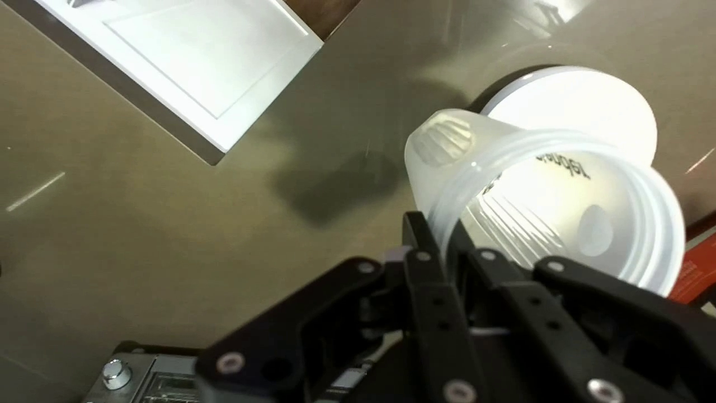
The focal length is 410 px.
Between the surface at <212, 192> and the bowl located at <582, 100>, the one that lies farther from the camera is the surface at <212, 192>.
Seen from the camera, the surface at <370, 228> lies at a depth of 0.518 m.
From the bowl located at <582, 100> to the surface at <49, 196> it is 0.628 m.
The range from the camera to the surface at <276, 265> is 0.563 m.
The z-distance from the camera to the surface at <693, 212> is 0.471 m.
